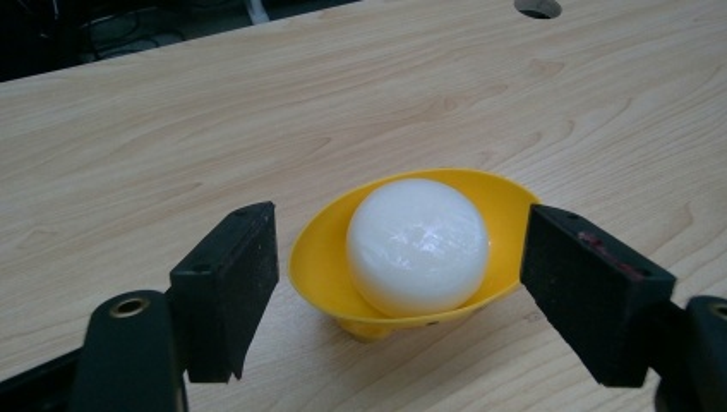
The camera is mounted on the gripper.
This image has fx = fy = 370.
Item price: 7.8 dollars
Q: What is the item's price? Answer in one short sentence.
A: The item's price is 7.8 dollars.
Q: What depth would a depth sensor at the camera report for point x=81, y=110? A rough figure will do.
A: Somewhere near 30 cm.
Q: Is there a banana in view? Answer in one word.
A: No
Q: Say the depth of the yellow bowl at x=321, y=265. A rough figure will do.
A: Its depth is about 18 cm.
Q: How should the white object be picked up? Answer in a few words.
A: Gently, gripping both sides evenly.
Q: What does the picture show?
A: A black two-fingered gripper is positioned around a yellow dish holding a smooth white, rounded object on a wood-grain table.
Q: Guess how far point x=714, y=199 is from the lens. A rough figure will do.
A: The camera is 26 cm from point x=714, y=199.
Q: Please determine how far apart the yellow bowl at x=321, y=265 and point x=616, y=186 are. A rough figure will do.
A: ~22 cm
